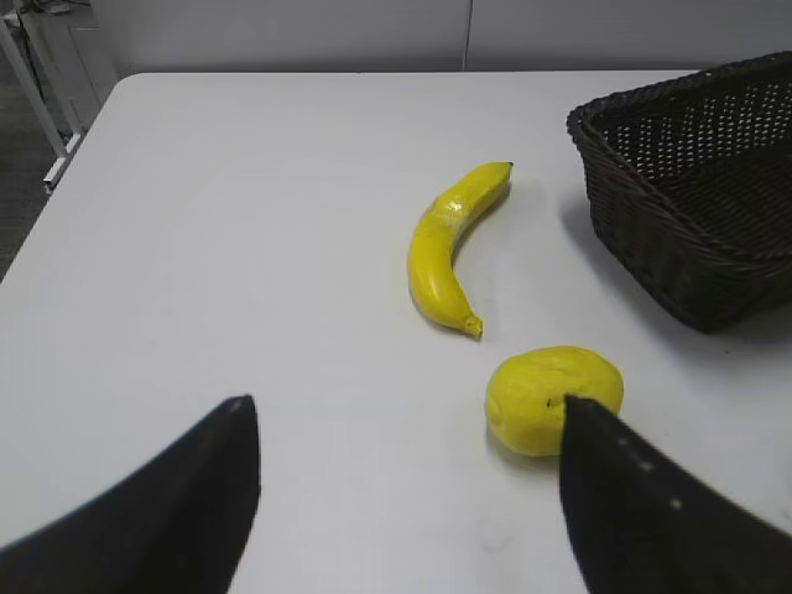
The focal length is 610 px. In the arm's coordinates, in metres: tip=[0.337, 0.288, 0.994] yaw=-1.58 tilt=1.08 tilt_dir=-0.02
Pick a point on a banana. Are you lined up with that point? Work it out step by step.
Banana: at (448, 245)
Spot straight below the gripper: below the picture
Gap right in the picture ≈ 0.038 m
Gap up in the picture ≈ 0.279 m
Picture right, in the arm's axes = (cos(yaw), sin(yaw)) = (cos(-1.58), sin(-1.58)) = (-0.009, -1.000)
Picture up, in the arm's axes = (-sin(yaw), cos(yaw)) = (1.000, -0.009)
Move = gap right * picture right + gap up * picture up = 0.038 * (-0.009, -1.000) + 0.279 * (1.000, -0.009) = (0.279, -0.041) m
Goal = tip + move = (0.337, 0.288) + (0.279, -0.041) = (0.616, 0.247) m
Length of the move = sqrt(0.279^2 + (-0.041)^2) = 0.282 m
Lined up (within 0.02 m)? 0.282 >= 0.02, so no
